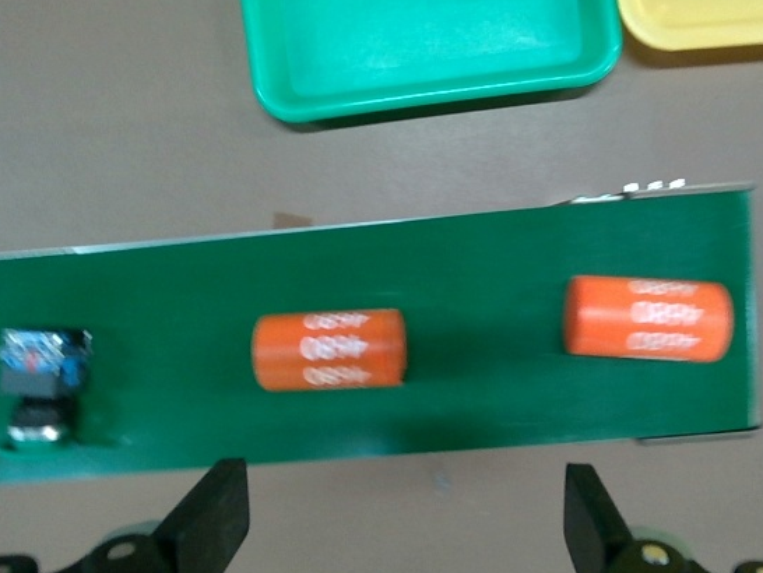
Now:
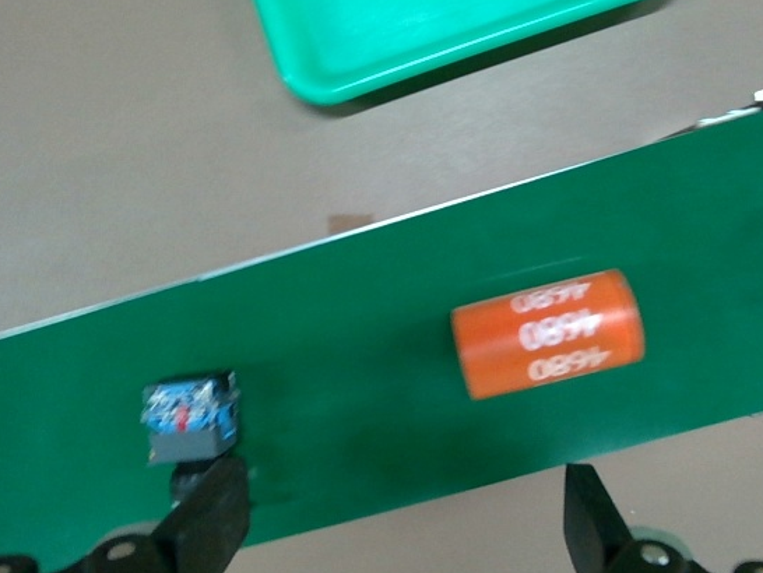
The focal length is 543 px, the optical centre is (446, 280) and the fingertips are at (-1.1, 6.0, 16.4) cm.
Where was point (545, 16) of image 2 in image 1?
[482, 85]
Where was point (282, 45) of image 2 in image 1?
[259, 66]
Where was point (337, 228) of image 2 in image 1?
[280, 223]
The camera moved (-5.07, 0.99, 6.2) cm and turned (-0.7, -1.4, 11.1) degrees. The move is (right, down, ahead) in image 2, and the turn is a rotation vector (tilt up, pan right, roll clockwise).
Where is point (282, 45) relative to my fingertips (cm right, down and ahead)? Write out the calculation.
Same point in image 1: (259, 66)
Lens distortion: small
With the camera's turn undone = (259, 66) rotated by (0.7, 1.4, -11.1) degrees = (235, 99)
Parallax in y = 99 − 45 = 54 px
Pixels from centre = 99 − 280 = -181 px
Depth = (focal length × move down − pixels from centre × move ahead) / parallax = (543 × 0.99 − (-181) × 6.2) / 54 = (537.57 − (-1122.2)) / 54 = 1659.77 / 54 = 30.7 cm
Right of the camera = (x − centre x) × depth / focal length = (282 − 446) × 30.7 / 543 = -9.3 cm
Down from the camera = (y − centre y) × depth / focal length = (45 − 280) × 30.7 / 543 = -13.3 cm
From the fingertips = (right, down, depth) − fingertips = (-9.3, -13.3, 30.7) − (-1.1, 6.0, 16.4) = (-8.2, -19.3, 14.3) cm
Between the fingers? no
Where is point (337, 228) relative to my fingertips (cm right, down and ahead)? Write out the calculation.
Same point in image 1: (280, 223)
Lens distortion: small
With the camera's turn undone = (280, 223) rotated by (0.7, 1.4, -11.1) degrees = (286, 248)
Parallax in x = 286 − 337 = -51 px
Pixels from centre = 286 − 446 = -160 px
Depth = (focal length × move right − pixels from centre × move ahead) / parallax = (543 × (-5.07) − (-160) × 6.2) / (-51) = (-2753.01 − (-992)) / (-51) = -1761.01 / (-51) = 34.5 cm
Right of the camera = (x − centre x) × depth / focal length = (337 − 446) × 34.5 / 543 = -6.9 cm
Down from the camera = (y − centre y) × depth / focal length = (228 − 280) × 34.5 / 543 = -3.3 cm
From the fingertips = (right, down, depth) − fingertips = (-6.9, -3.3, 34.5) − (-1.1, 6.0, 16.4) = (-5.8, -9.3, 18.1) cm
Between the fingers? no
